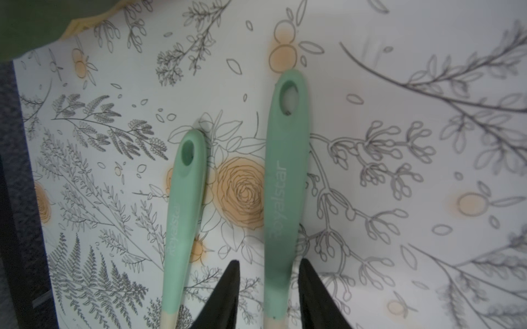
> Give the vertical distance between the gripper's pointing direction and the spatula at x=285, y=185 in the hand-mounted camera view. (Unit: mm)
42 millimeters up
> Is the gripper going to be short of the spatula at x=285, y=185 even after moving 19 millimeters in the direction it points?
no
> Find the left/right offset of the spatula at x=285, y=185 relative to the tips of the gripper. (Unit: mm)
9 millimeters to the right
